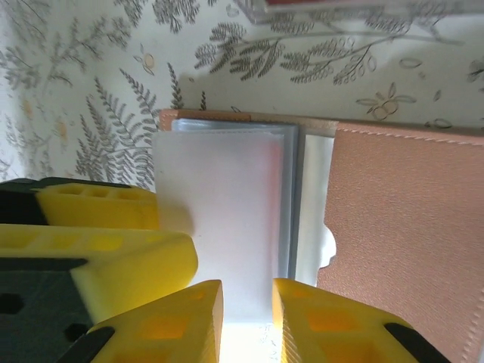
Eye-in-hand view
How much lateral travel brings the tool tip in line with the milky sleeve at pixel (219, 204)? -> I'd say 11 millimetres to the left.
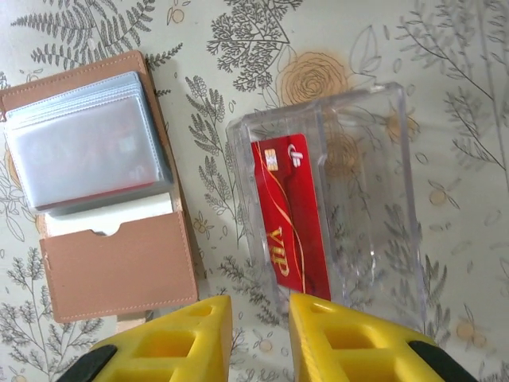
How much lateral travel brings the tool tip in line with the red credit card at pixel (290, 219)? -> I'd say 17 millimetres to the right.
